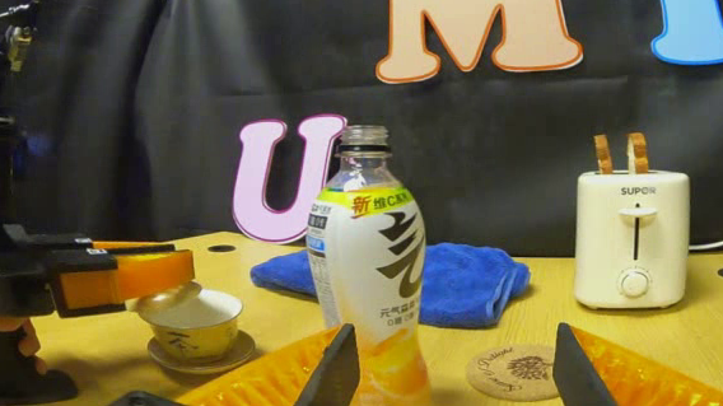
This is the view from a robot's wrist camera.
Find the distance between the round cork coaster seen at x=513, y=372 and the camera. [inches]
approx. 11.3 in
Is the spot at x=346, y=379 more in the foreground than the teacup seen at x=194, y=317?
yep
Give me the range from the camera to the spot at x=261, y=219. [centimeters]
approx. 93.2 cm
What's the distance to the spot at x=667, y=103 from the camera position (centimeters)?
approx. 48.7 cm
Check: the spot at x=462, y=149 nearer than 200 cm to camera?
yep
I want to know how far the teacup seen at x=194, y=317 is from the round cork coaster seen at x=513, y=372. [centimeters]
approx. 25.3 cm
